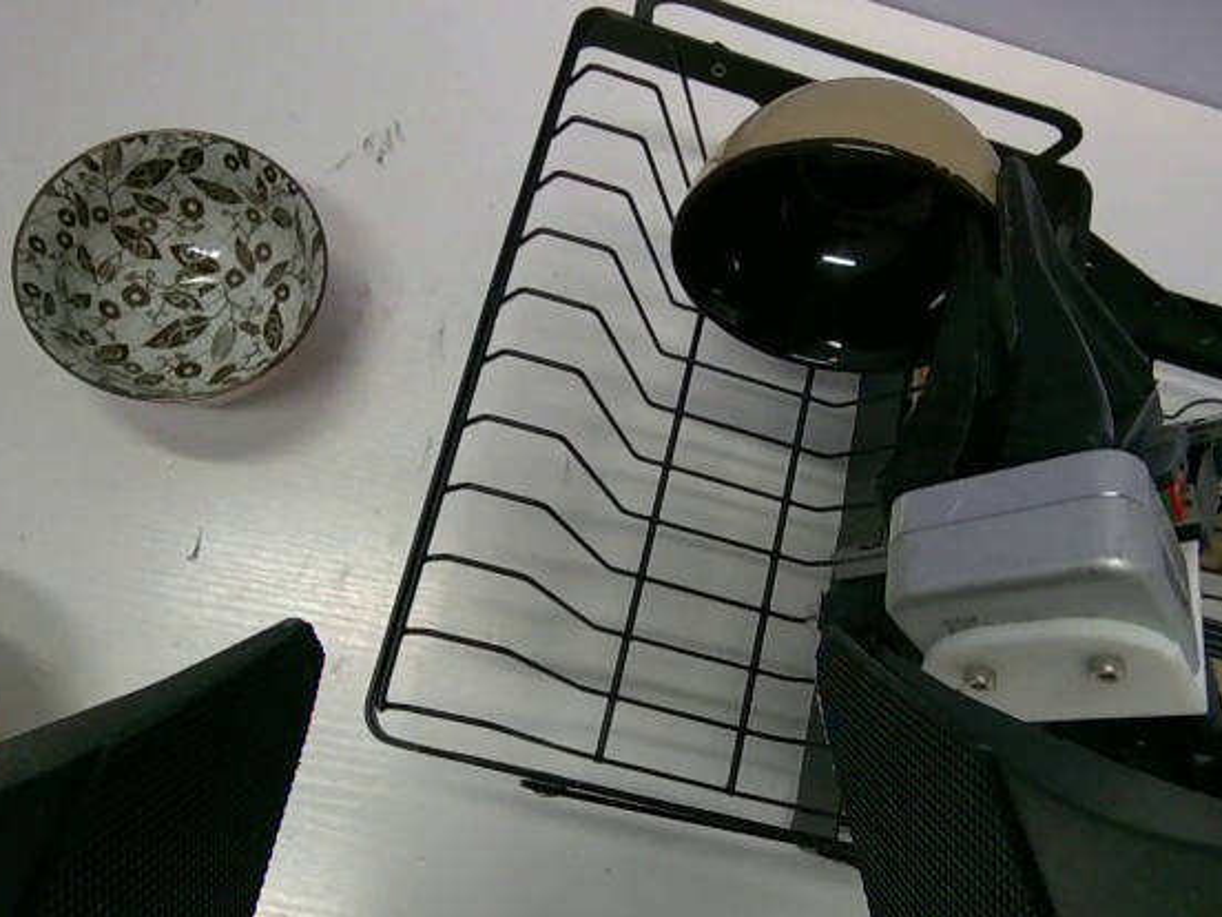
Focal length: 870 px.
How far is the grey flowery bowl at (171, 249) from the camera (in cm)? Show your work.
True span ≈ 10.9 cm
Edges: (170, 131), (170, 399)
Apparent span = 399 - 131 = 268 px
Depth = focal length * true span / apparent span = 870 * 10.9 / 268 = 35.4 cm
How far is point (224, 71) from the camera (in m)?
0.42
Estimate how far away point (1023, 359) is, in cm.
20.9
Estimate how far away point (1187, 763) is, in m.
0.20
